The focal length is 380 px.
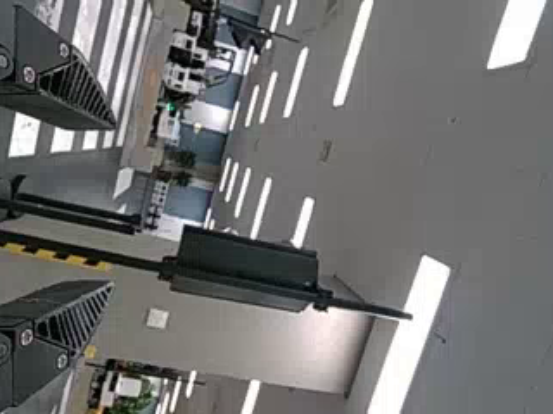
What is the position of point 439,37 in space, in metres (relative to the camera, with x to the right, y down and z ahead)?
(1.172, -1.236, 2.809)

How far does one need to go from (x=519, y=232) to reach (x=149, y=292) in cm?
206.5

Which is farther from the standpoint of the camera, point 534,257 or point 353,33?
point 353,33

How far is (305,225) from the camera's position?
4.464 meters

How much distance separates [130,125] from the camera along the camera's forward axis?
6.122 meters

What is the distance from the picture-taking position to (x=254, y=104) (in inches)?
353.95

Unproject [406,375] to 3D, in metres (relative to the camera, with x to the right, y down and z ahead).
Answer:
(0.773, 1.012, 2.317)

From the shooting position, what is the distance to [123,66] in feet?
15.280

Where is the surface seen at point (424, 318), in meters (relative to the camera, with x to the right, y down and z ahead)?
(0.867, 0.663, 2.306)

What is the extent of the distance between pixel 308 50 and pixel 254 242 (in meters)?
5.035

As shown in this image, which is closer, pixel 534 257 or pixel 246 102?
pixel 534 257

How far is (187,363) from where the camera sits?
2.480 m

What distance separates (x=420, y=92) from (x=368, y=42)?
1.389 meters

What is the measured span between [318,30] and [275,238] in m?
3.264

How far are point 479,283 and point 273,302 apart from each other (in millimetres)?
1054

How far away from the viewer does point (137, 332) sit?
7.784ft

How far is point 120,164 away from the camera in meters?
6.057

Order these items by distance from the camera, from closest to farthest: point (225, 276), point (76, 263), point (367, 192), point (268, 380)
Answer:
point (225, 276)
point (76, 263)
point (268, 380)
point (367, 192)

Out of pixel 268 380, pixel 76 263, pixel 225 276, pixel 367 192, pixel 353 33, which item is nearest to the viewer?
pixel 225 276

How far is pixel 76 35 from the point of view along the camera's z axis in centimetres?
284.4

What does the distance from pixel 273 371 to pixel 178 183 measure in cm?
719.6

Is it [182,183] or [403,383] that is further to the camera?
[182,183]

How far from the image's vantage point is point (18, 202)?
2163 mm
